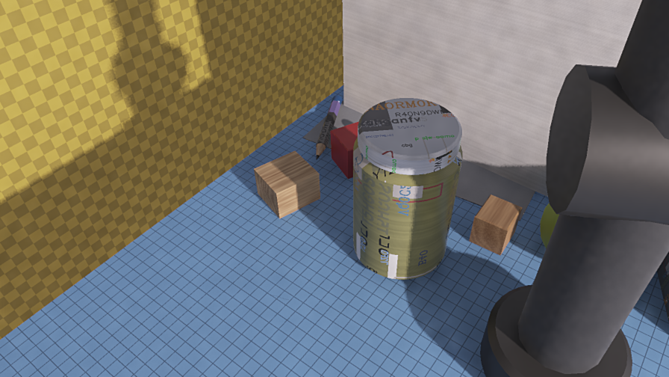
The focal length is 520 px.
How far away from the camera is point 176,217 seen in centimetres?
43.9

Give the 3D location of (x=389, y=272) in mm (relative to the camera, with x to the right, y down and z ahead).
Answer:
(39, 60, 376)

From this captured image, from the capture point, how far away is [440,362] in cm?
33.7

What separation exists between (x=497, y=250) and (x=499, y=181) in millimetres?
85

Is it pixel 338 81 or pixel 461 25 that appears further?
pixel 338 81

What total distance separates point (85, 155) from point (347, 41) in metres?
0.46

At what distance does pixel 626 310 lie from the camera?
0.836 ft

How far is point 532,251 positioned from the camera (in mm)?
403

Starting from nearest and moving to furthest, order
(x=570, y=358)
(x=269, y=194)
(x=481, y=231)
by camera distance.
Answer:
(x=570, y=358), (x=481, y=231), (x=269, y=194)

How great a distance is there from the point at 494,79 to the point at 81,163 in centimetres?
60.0

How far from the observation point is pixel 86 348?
1.150 ft

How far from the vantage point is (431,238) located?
1.166 ft

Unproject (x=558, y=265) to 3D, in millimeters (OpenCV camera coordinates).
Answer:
(109, 38, 255)

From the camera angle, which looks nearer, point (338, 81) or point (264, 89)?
point (264, 89)

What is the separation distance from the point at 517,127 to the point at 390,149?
0.17m

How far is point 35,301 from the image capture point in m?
0.79

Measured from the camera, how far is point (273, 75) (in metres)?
1.03
